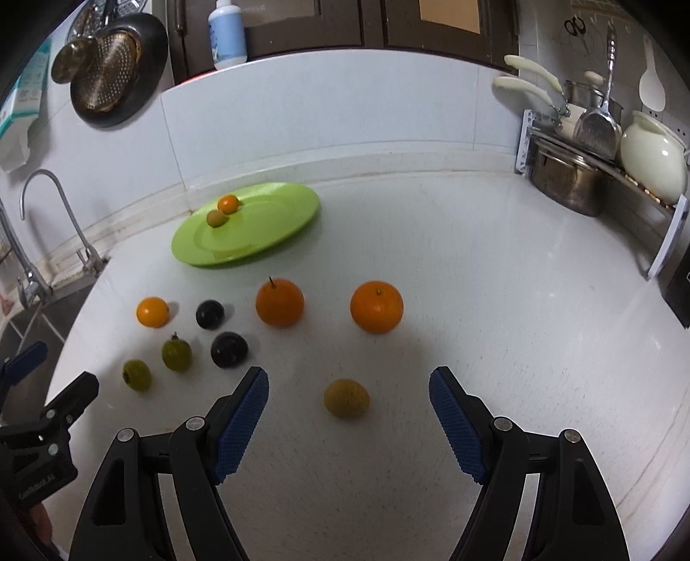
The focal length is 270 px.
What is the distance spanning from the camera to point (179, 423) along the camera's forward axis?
15.6 cm

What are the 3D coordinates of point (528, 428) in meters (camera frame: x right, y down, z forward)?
(0.126, 0.092, 0.138)

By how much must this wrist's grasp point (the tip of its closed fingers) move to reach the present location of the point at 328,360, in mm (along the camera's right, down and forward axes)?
(-16, 11, 66)

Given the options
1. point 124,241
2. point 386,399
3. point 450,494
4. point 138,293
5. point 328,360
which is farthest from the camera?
point 124,241

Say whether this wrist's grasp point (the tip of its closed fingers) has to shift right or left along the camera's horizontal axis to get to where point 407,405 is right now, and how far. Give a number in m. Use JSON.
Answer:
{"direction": "right", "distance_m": 0.038}

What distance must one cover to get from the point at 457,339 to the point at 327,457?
132mm

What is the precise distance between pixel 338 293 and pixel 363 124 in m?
0.343

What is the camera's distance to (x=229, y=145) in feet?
1.222

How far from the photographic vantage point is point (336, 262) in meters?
0.278

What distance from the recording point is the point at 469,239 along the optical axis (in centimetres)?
29.8

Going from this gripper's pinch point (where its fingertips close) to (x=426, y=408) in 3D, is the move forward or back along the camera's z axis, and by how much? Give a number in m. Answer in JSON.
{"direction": "forward", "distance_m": 0.033}

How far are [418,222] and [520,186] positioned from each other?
32.0cm

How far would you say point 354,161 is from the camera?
1.429 feet

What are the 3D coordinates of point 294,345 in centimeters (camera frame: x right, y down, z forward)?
(-4.3, 3.8, 20.7)

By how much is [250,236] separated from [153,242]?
21.4 centimetres

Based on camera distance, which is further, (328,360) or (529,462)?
(328,360)

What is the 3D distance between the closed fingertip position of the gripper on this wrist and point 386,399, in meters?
0.057

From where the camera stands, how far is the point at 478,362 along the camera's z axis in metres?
0.182

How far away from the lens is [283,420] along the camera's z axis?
6.38 inches

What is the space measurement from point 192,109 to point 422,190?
0.421 metres

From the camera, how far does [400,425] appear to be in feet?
0.511

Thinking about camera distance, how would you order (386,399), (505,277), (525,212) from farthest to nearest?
(525,212), (505,277), (386,399)

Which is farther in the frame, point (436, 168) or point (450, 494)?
point (436, 168)

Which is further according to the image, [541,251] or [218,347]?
[541,251]

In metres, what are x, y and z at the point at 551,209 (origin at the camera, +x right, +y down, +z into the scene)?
(0.378, -0.164, 0.370)

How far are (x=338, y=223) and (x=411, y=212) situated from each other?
10.3 cm

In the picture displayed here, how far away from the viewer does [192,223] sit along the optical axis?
0.351 meters
